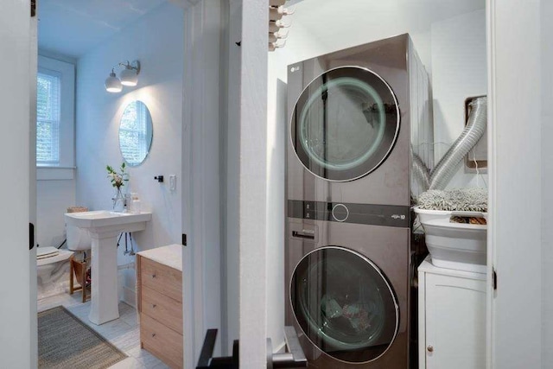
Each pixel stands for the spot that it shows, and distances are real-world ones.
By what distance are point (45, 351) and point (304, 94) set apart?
2560 millimetres

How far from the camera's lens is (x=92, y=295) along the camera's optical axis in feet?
7.35

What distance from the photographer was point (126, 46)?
2633mm

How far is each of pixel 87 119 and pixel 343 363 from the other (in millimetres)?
3667

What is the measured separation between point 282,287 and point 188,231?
0.90 meters

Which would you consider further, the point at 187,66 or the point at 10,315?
the point at 187,66

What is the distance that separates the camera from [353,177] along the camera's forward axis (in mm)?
1386

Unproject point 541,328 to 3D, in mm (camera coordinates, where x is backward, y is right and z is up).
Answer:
(-844, 868, -473)

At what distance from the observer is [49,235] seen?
304cm

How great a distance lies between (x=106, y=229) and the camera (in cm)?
221

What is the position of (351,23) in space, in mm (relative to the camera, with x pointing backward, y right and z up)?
(-1891, 549, 1181)

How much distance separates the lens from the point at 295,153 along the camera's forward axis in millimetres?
1582

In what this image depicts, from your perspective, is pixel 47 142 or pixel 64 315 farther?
pixel 47 142

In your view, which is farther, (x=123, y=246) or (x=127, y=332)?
(x=123, y=246)

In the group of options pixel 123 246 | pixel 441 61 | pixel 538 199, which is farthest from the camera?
pixel 123 246

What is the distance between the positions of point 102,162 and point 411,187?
10.5ft

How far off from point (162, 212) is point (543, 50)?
251cm

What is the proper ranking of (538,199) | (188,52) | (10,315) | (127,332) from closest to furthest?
(10,315), (538,199), (188,52), (127,332)

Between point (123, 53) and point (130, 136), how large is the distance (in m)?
0.88

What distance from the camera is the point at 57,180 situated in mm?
3146

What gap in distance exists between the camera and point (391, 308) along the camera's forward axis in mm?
1276

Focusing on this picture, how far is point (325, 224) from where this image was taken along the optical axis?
1.47 m

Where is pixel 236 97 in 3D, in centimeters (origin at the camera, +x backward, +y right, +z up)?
(-42, -7, 14)
